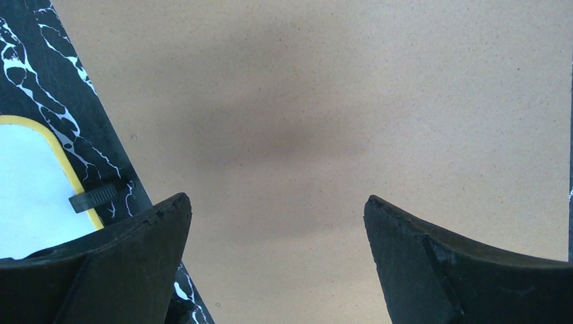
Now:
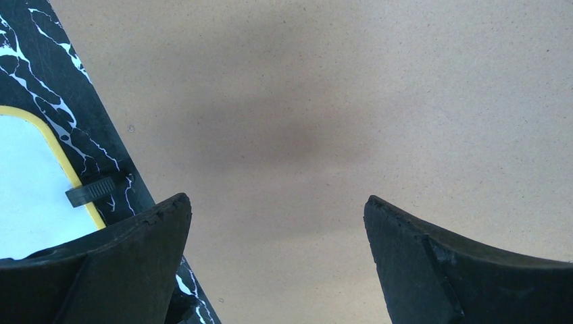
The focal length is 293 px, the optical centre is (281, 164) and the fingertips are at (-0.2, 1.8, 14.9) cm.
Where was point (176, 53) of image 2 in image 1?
[178, 67]
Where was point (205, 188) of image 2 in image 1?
[203, 195]
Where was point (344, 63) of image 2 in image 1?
[336, 78]
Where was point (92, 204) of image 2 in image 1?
[94, 210]
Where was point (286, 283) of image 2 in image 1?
[281, 286]
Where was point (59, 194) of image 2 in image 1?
[63, 200]
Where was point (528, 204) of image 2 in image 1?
[507, 209]
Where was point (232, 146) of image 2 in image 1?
[230, 155]
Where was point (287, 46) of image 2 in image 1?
[283, 62]
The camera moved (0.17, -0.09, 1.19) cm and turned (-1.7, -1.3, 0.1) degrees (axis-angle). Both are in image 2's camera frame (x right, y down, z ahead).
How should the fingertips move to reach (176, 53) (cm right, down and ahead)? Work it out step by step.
In image 1: (178, 67)
Lens distortion: small
With the camera's turn undone = (178, 67) rotated by (1.7, 1.3, -0.1) degrees = (184, 58)
Disparity in x = 184 − 176 = 8 px, too small to triangulate
Depth by eye ≈ 19.0 cm
Right of the camera = (x − centre x) × depth ÷ focal length = (176 − 281) × 19.0 ÷ 293 = -6.8 cm
Down from the camera = (y − centre y) × depth ÷ focal length = (53 − 164) × 19.0 ÷ 293 = -7.2 cm
From the fingertips = (right, down, depth) − fingertips = (-6.8, -7.2, 19.0) − (-0.2, 1.8, 14.9) = (-6.6, -9.0, 4.1) cm
Between the fingers? no
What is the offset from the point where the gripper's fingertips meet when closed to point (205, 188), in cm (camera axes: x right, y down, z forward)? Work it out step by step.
In image 1: (203, 195)
Lens distortion: small
With the camera's turn undone = (203, 195) rotated by (1.7, 1.3, -0.1) degrees = (210, 186)
Disparity in x = 210 − 205 = 5 px, too small to triangulate
Depth by eye ≈ 23.0 cm
Right of the camera = (x − centre x) × depth ÷ focal length = (205 − 281) × 23.0 ÷ 293 = -6.0 cm
Down from the camera = (y − centre y) × depth ÷ focal length = (188 − 164) × 23.0 ÷ 293 = 1.9 cm
From the fingertips = (right, down, depth) − fingertips = (-6.0, 1.9, 23.0) − (-0.2, 1.8, 14.9) = (-5.8, 0.1, 8.1) cm
Between the fingers? no
